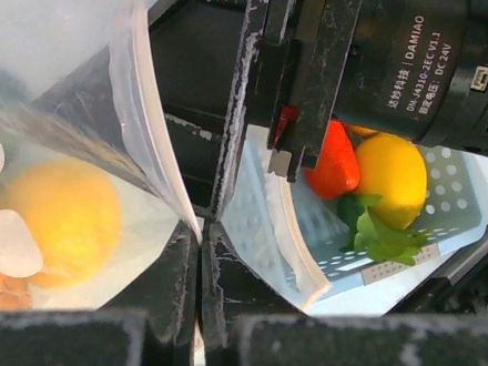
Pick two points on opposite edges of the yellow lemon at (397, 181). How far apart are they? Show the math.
Physical size ≈ 5.6 cm
Edges: (361, 180), (426, 182)
Size in pixels = sqrt((426 - 361)^2 + (182 - 180)^2) = 65 px
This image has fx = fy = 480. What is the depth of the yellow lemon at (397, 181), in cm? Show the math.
Depth = focal length * physical size / size in pixels = 480 * 5.6 / 65 = 41.4 cm
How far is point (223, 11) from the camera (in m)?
0.14
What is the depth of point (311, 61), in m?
0.14
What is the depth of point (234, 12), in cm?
13.5
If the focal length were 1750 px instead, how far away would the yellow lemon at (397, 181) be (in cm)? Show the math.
Depth = focal length * physical size / size in pixels = 1750 * 5.6 / 65 = 150.8 cm
